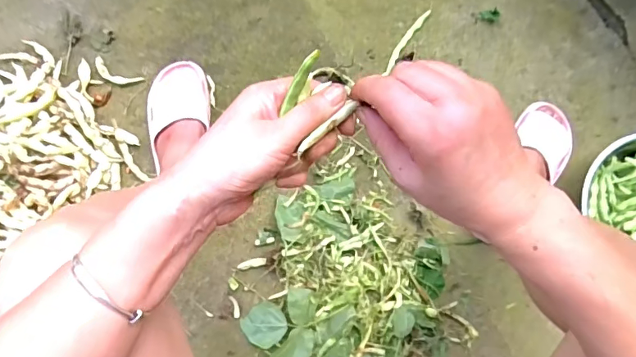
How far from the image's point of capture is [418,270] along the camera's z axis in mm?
760

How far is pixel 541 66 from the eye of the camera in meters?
0.846

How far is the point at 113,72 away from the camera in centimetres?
83.4

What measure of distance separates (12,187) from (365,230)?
0.567 m

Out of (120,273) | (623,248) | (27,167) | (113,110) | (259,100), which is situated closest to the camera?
(120,273)

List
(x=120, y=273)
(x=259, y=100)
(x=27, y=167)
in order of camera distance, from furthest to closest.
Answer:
1. (x=27, y=167)
2. (x=259, y=100)
3. (x=120, y=273)

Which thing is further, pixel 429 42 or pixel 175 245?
pixel 429 42

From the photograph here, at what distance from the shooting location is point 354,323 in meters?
0.717

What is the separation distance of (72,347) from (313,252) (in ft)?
1.639

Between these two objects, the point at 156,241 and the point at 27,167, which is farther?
the point at 27,167

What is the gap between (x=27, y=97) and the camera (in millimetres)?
770

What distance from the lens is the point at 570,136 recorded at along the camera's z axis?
0.784 m

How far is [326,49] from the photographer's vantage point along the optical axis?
84.4 centimetres

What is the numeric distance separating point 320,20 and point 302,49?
0.075 m

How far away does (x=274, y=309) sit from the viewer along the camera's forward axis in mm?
753

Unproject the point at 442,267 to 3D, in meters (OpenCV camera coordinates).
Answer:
(0.202, 0.144, 0.765)

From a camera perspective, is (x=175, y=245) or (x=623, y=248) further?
(x=623, y=248)

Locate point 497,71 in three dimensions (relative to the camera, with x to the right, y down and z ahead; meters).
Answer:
(0.322, -0.191, 0.842)

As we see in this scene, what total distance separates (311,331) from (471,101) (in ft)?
1.818

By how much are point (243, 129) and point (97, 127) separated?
588 millimetres

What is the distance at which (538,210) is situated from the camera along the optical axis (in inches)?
11.23

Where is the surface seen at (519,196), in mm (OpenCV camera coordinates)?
(123, 11, 288)

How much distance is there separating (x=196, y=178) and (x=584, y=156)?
0.732 metres
